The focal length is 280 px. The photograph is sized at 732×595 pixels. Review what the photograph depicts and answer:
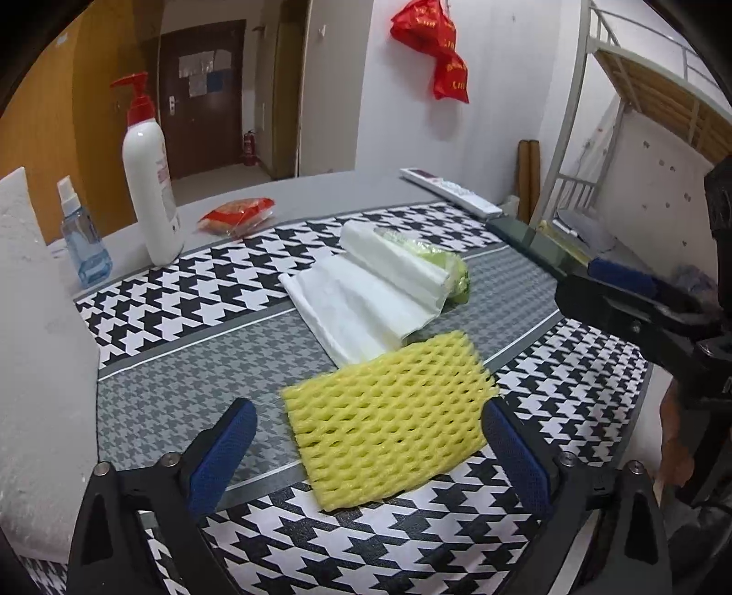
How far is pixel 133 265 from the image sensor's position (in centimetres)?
22.7

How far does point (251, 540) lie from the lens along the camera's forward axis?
0.09m

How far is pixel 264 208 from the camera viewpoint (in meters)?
0.28

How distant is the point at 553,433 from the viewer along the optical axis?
0.478 feet

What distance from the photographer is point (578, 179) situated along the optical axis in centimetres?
109.9

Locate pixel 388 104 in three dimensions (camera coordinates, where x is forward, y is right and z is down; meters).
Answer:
(1.029, 0.095, -0.992)

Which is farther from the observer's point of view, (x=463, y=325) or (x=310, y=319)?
(x=463, y=325)

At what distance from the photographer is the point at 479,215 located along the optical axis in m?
0.36

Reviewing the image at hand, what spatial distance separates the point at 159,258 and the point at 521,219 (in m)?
2.34

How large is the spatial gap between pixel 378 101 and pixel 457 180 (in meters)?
0.78

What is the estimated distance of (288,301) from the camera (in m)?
0.21

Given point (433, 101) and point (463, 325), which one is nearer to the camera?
point (463, 325)

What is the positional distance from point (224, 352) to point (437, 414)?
0.453 ft

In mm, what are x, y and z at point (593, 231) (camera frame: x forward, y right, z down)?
(1087, 1194, -463)

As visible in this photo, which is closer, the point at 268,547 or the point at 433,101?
the point at 268,547

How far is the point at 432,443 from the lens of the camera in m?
0.12

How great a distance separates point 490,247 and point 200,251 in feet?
1.06

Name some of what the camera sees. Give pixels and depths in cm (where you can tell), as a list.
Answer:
- blue spray bottle [85, 234]
- houndstooth mat [192, 380]: 15.1 cm
- white pump bottle [149, 183]: 16.9 cm
- red packet [238, 215]: 26.1 cm
- yellow foam net sleeve [389, 424]
- white foam block [41, 366]
